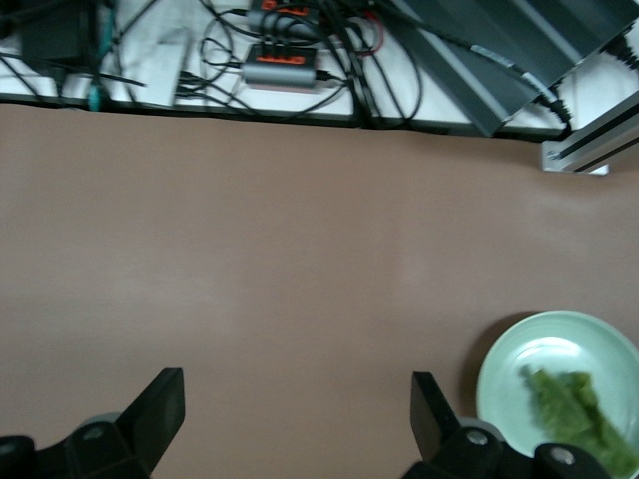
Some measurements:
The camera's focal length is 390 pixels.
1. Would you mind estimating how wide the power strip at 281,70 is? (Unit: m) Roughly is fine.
0.04 meters
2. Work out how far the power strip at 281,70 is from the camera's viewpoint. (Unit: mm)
483 millimeters from the camera.
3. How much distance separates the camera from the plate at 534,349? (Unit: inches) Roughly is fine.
It's about 17 inches away.
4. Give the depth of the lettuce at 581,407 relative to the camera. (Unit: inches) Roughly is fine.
The lettuce at 581,407 sits about 17 inches away.
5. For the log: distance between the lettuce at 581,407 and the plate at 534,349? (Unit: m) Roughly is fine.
Looks like 0.08 meters.
